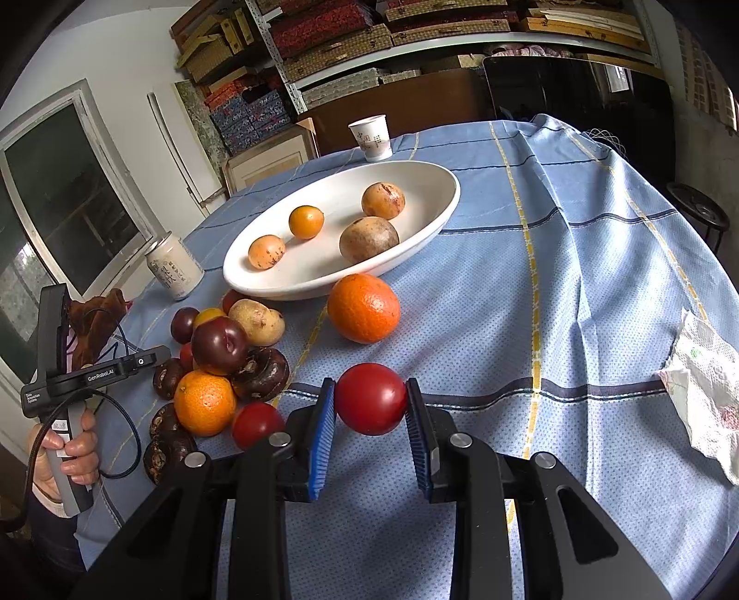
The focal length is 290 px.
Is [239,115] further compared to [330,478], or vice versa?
[239,115]

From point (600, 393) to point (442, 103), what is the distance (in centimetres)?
130.4

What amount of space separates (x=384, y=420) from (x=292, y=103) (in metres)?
1.572

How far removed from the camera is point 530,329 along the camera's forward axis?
5.53 inches

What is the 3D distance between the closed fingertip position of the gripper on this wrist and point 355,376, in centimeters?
1.9

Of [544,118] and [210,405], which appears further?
[544,118]

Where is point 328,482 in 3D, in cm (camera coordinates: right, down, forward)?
(-2.2, 8.5, 12.6)

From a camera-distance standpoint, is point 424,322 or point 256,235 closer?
point 424,322

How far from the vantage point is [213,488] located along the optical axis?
0.057 meters

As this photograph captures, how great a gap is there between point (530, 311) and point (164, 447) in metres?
0.250

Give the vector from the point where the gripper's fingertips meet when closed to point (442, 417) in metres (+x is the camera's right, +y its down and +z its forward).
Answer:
(0.023, -0.002, -0.039)

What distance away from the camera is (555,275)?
6.06 inches

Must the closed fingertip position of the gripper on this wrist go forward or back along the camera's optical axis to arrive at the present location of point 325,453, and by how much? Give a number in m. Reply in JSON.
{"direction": "back", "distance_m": 0.047}

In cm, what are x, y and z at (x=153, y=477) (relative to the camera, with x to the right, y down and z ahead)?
(-14.5, 10.8, 12.3)

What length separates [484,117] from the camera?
94.7 centimetres

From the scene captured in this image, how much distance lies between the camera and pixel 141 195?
1004 mm

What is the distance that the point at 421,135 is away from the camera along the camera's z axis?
0.510m

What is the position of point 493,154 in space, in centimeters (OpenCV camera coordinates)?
(18.7, -24.7, 35.9)

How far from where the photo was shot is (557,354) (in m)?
0.124

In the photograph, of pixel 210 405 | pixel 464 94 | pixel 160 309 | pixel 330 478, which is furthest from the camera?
pixel 464 94

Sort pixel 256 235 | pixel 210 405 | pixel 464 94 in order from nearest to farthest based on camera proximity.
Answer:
pixel 210 405
pixel 256 235
pixel 464 94

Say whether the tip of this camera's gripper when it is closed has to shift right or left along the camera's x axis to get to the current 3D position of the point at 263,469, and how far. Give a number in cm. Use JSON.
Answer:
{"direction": "left", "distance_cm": 2.9}

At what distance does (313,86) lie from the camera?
3.481 feet

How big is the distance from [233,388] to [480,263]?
201 millimetres

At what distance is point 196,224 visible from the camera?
4.430 feet

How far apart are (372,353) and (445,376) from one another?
0.051 metres

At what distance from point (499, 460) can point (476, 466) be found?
1.3 cm
